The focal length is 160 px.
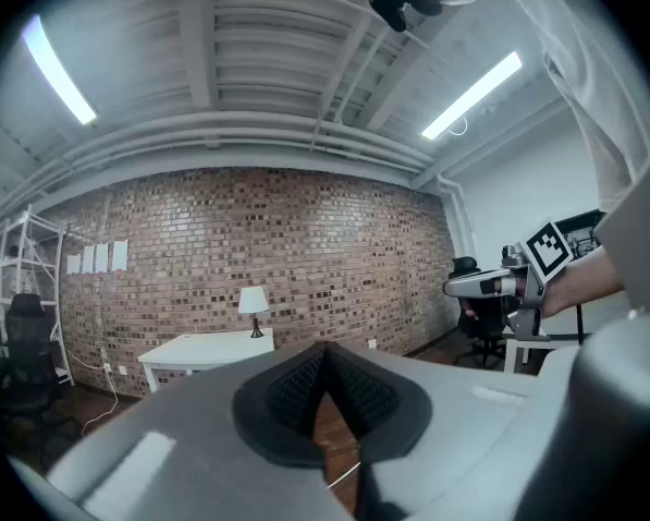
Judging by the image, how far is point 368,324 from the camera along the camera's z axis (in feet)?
5.454

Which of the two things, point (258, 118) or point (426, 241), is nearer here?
point (258, 118)

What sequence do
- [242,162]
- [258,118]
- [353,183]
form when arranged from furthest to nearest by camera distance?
[353,183]
[242,162]
[258,118]

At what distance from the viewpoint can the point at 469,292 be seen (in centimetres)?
18.7

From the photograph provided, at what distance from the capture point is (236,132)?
117.8 cm

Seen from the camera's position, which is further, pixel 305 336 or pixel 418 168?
pixel 418 168

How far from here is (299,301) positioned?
1.476 m

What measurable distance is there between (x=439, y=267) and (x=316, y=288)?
1962mm

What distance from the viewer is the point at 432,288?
6.879 ft

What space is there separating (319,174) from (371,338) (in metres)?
1.941

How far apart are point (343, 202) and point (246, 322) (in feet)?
5.233

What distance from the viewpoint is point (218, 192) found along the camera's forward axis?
4.534 feet

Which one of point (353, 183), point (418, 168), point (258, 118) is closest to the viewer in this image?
point (258, 118)

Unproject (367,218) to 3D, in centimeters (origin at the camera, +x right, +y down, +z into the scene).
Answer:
(50.8, -50.3, 189.6)

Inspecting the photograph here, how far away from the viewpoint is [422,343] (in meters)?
1.879

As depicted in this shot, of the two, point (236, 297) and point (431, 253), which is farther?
point (431, 253)

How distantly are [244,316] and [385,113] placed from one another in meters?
2.429

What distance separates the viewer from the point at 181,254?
46.66 inches

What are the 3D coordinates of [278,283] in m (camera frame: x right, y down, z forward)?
(-0.423, 0.212, 1.438)

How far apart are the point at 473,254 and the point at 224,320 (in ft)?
10.759

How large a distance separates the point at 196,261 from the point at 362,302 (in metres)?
1.651

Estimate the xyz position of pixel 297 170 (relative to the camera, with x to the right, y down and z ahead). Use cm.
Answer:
(-30.7, -102.1, 170.9)

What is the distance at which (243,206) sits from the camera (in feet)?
4.744
